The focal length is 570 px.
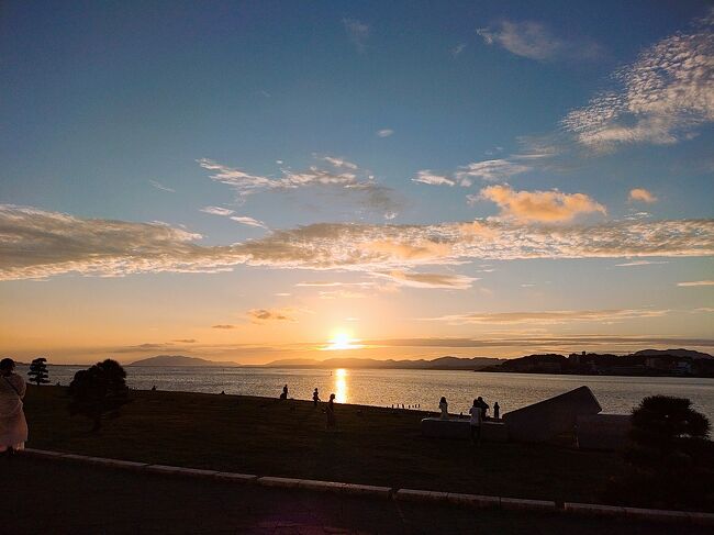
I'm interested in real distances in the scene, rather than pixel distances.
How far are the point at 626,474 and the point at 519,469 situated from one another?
4431 mm

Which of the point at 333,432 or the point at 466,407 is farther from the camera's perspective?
the point at 466,407

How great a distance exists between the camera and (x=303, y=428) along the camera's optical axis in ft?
79.4

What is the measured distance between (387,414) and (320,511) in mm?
26908

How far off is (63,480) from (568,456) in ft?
48.4

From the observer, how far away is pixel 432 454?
1733 cm

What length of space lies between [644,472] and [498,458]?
22.3ft

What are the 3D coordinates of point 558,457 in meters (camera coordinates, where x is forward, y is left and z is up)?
(17.83, -6.33, -5.97)

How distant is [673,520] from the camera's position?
26.0 ft

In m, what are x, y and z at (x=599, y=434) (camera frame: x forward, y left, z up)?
(20.44, -8.72, -6.01)

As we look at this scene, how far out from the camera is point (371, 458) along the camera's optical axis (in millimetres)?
15547

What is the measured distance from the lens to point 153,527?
23.5 ft

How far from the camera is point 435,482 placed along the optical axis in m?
12.2

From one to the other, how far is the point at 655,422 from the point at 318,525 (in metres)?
7.25

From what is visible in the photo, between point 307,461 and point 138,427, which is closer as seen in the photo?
point 307,461

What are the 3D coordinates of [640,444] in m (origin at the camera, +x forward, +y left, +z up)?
(11.09, -5.55, -3.46)

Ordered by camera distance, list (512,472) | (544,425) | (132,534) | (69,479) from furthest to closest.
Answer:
(544,425), (512,472), (69,479), (132,534)

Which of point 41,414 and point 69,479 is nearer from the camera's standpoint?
point 69,479

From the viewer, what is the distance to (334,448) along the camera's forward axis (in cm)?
1756

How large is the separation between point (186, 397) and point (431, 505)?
40898mm

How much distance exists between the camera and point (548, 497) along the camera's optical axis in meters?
11.3

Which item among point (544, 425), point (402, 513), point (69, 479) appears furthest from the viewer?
point (544, 425)

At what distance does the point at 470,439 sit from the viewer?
2080 centimetres
